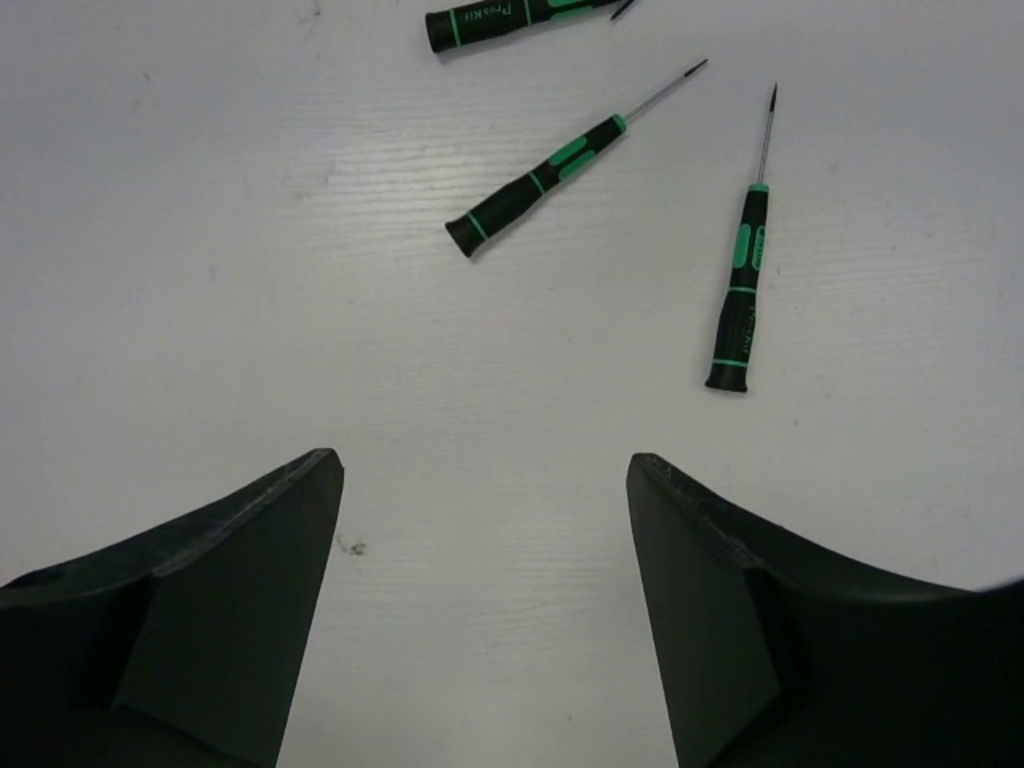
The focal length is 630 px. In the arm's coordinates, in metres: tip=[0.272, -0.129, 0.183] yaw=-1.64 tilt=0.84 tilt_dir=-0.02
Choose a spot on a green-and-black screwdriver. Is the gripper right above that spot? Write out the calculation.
Green-and-black screwdriver: pixel (453, 28)
Where the gripper would land: (513, 412)
Error right in the image ≈ -0.029 m
Error up in the image ≈ 0.180 m
Image right, in the arm's axes = (cos(yaw), sin(yaw)) = (cos(-1.64), sin(-1.64)) = (-0.069, -0.998)
Image up, in the arm's axes = (-sin(yaw), cos(yaw)) = (0.998, -0.069)
Move = error right × image right + error up × image up = -0.029 × (-0.069, -0.998) + 0.180 × (0.998, -0.069) = (0.182, 0.017) m
Goal = tip + move = (0.272, -0.129) + (0.182, 0.017) = (0.454, -0.112) m
Distance to move = √(0.182² + 0.017²) = 0.183 m
Lined up (within 0.02 m)? 0.183 ≥ 0.02, so no
